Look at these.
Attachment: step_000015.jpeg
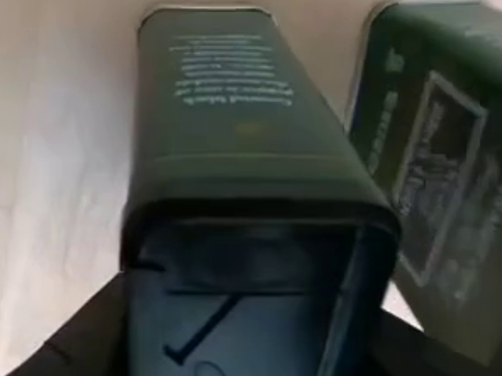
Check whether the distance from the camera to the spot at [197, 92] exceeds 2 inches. yes
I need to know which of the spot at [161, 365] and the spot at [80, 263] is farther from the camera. the spot at [80, 263]
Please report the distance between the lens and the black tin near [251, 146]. 2.9 inches
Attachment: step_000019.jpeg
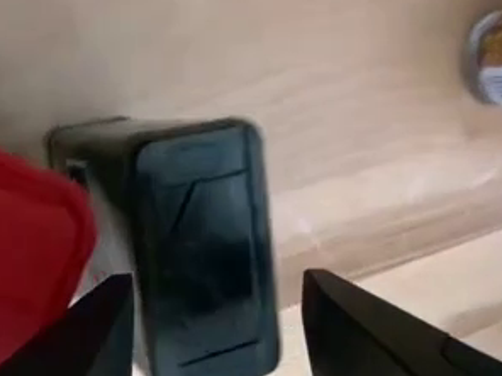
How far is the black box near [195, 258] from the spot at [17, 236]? 1.3 inches
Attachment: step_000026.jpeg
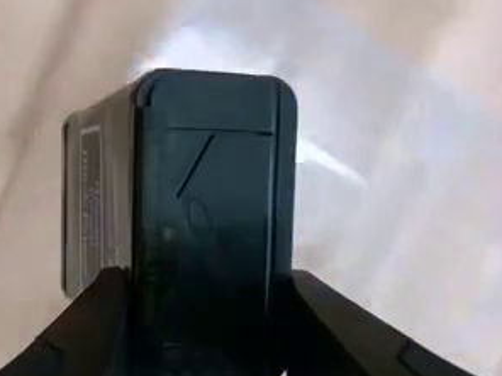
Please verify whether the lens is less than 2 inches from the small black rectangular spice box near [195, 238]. no
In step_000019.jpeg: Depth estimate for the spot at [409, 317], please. 3.5 inches
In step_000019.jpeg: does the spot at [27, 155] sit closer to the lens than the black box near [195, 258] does no
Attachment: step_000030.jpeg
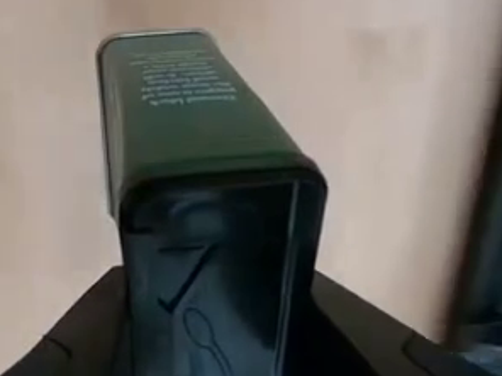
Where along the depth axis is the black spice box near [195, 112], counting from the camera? 3.8 inches
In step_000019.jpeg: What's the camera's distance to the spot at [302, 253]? 9.0 inches
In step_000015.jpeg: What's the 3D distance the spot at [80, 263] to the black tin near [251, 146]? 4.5 inches
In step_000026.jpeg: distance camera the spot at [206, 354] 3.8 inches
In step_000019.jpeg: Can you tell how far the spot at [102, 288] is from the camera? 3.7 inches
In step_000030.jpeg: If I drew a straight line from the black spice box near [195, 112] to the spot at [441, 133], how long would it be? 7.1 inches
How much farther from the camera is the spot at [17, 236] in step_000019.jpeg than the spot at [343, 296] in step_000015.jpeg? 0.9 inches
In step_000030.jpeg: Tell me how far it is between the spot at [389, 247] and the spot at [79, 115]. 6.3 inches
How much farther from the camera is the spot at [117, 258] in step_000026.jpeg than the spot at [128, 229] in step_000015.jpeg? 1.6 inches
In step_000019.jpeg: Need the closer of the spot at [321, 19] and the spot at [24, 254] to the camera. the spot at [24, 254]
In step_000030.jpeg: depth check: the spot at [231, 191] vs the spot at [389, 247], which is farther the spot at [389, 247]
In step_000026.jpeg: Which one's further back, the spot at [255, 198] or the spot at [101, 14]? the spot at [101, 14]
